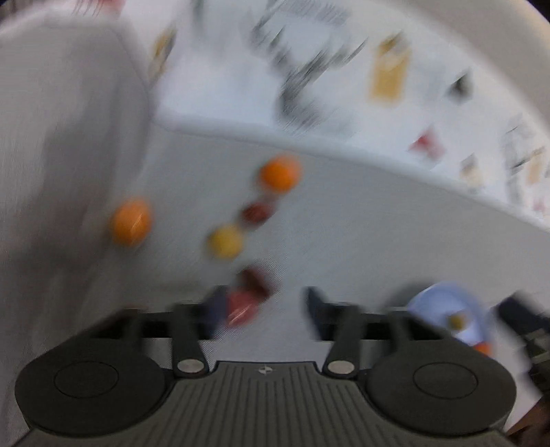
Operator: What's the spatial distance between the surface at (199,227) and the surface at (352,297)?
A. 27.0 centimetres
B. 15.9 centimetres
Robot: B.
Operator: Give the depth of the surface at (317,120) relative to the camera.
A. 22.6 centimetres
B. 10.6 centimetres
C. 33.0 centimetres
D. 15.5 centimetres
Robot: C.
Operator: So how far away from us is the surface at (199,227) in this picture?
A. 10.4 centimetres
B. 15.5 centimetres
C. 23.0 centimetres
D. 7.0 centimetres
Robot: C.
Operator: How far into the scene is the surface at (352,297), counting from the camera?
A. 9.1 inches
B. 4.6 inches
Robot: A.
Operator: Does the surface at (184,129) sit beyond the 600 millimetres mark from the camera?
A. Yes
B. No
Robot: B.
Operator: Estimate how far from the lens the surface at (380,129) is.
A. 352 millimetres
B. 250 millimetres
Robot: A.
